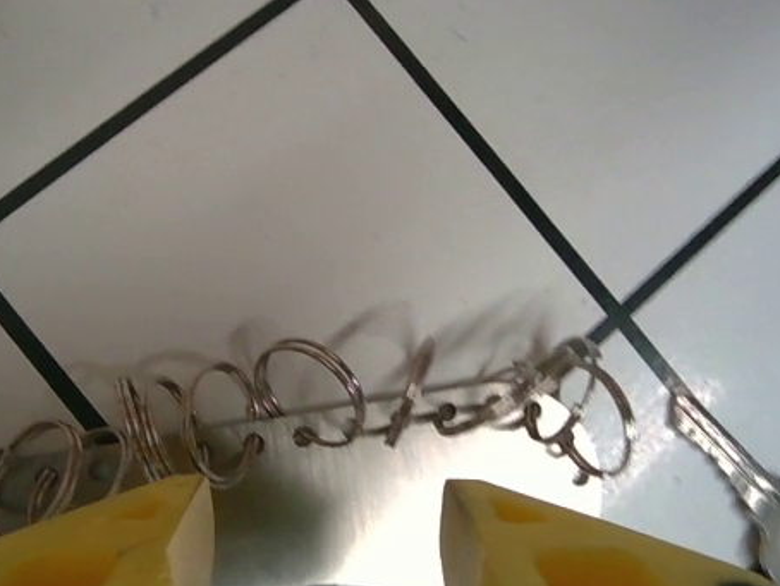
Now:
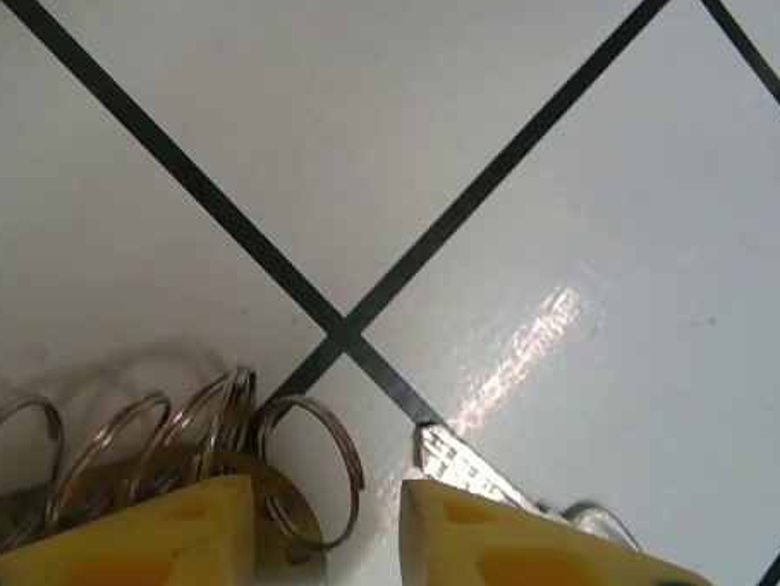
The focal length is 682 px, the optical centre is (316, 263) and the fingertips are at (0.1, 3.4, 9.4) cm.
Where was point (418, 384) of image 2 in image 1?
[673, 362]
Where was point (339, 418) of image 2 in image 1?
[615, 379]
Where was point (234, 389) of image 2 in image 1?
[556, 353]
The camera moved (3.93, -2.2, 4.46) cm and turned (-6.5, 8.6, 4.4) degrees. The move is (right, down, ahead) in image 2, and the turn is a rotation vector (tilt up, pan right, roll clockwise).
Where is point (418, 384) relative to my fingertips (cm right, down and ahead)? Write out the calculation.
Match in image 1: (673, 362)
Lens distortion: small
Corrected for the turn = (673, 362) rotated by (6.5, -8.6, -4.4) degrees = (552, 258)
Shift in x = 552 - 418 = 134 px
Pixels from centre = 552 - 316 = 236 px
Depth = (focal length * move right - pixels from centre * move ahead) / shift = (682 * 3.93 - 236 * 4.46) / 134 = (2680.26 - 1052.56) / 134 = 1627.7 / 134 = 12.1 cm
Right of the camera = (x - centre x) * depth / focal length = (418 - 316) * 12.1 / 682 = 1.8 cm
Down from the camera = (y - centre y) * depth / focal length = (384 - 263) * 12.1 / 682 = 2.1 cm
From the fingertips = (right, down, depth) - fingertips = (1.8, 2.1, 12.1) - (0.1, 3.4, 9.4) = (1.7, -1.3, 2.7) cm
Between the fingers? no
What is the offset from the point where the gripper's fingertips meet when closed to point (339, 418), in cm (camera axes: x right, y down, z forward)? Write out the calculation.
Match in image 1: (615, 379)
Lens distortion: small
Corrected for the turn = (615, 379) rotated by (6.5, -8.6, -4.4) degrees = (502, 279)
Shift in x = 502 - 339 = 163 px
Pixels from centre = 502 - 316 = 186 px
Depth = (focal length * move right - pixels from centre * move ahead) / shift = (682 * 3.93 - 186 * 4.46) / 163 = (2680.26 - 829.56) / 163 = 1850.7 / 163 = 11.4 cm
Right of the camera = (x - centre x) * depth / focal length = (339 - 316) * 11.4 / 682 = 0.4 cm
Down from the camera = (y - centre y) * depth / focal length = (418 - 263) * 11.4 / 682 = 2.6 cm
From the fingertips = (right, down, depth) - fingertips = (0.4, 2.6, 11.4) - (0.1, 3.4, 9.4) = (0.3, -0.8, 2.0) cm
Between the fingers? no
